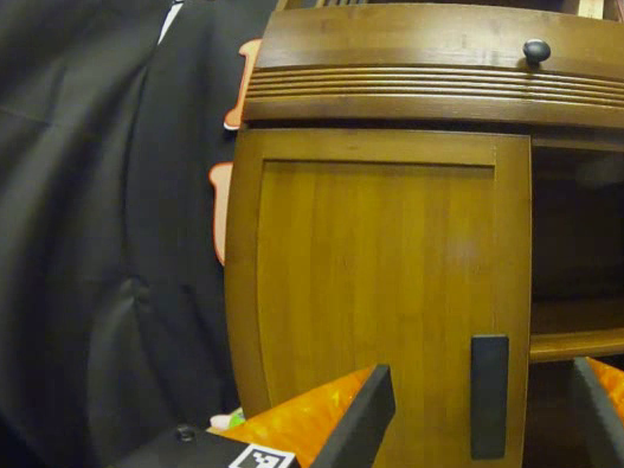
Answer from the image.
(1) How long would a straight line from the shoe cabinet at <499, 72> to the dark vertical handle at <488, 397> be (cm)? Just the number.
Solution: 32.8
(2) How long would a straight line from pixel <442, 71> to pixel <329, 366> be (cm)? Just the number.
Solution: 32.5
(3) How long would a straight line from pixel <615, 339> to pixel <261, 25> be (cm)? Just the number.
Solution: 117.9
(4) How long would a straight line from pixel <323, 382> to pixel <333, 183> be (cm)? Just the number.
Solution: 20.8
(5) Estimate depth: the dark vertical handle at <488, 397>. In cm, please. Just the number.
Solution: 26.3
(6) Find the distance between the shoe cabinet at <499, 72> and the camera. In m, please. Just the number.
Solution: 0.282
